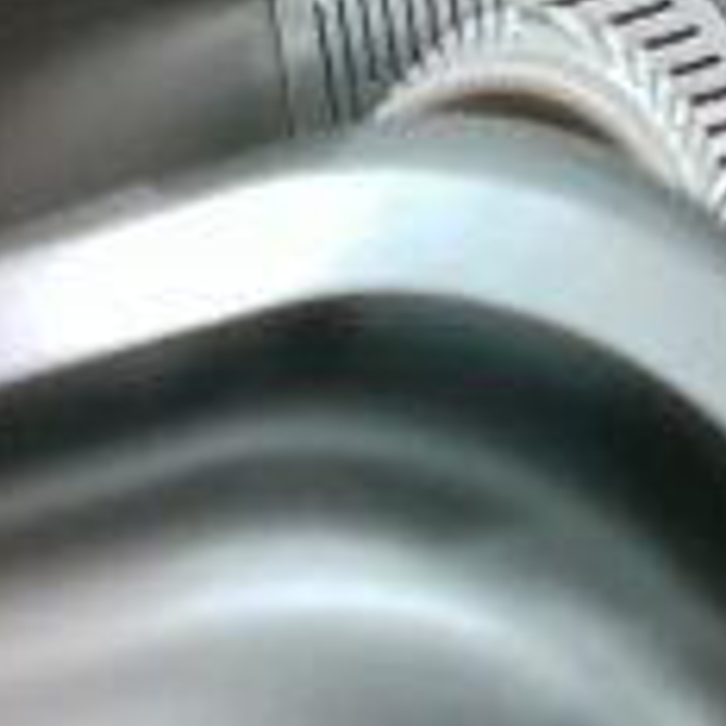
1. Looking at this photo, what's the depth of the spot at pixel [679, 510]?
4.9 in
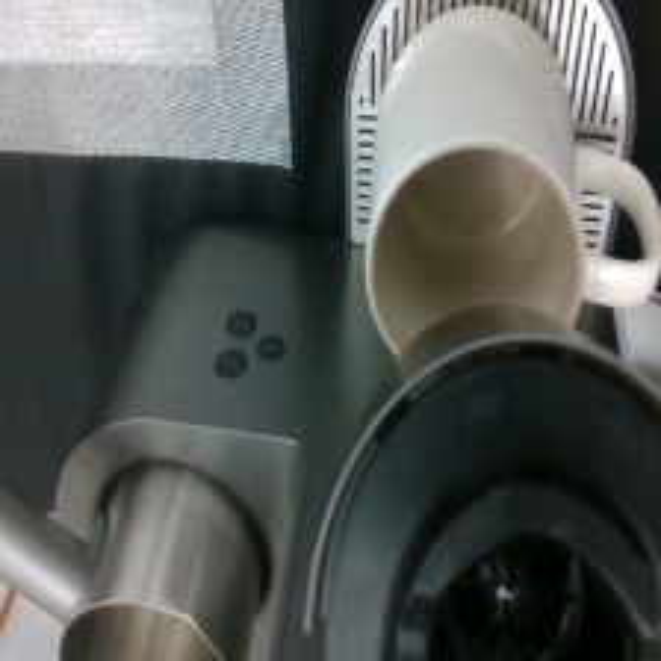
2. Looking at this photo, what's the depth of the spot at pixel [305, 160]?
17.1 in
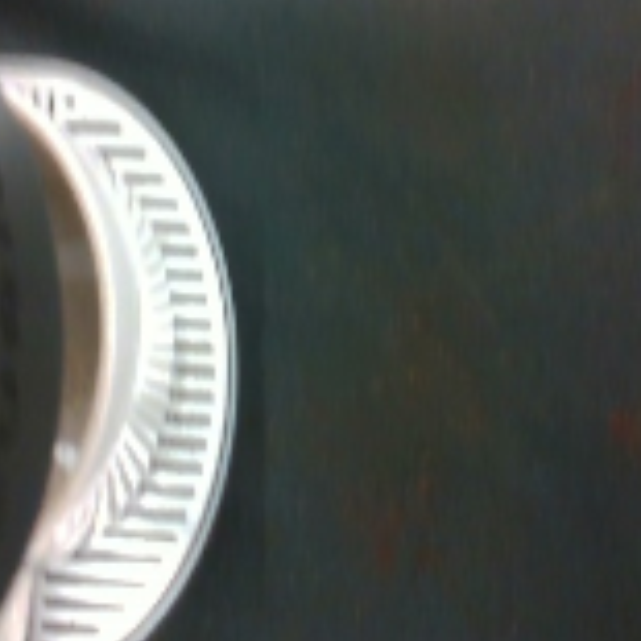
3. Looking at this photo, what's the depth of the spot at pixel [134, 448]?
13.7 in
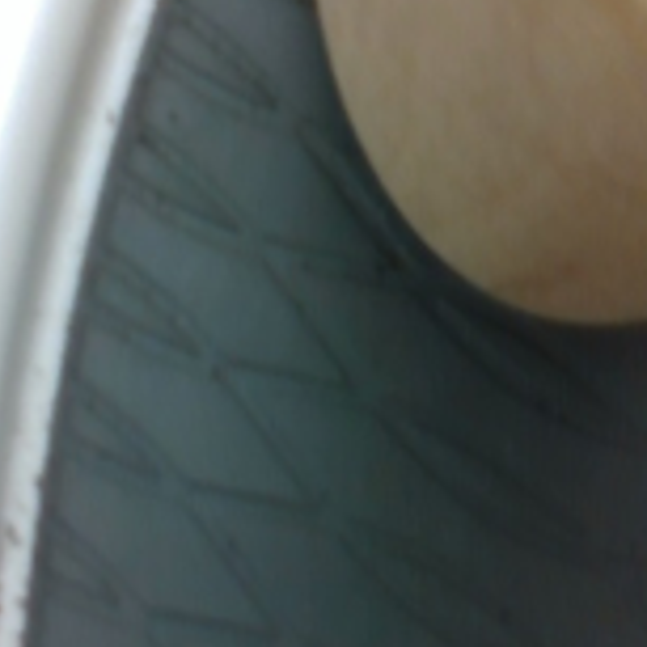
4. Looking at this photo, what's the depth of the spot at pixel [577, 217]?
2.8 in
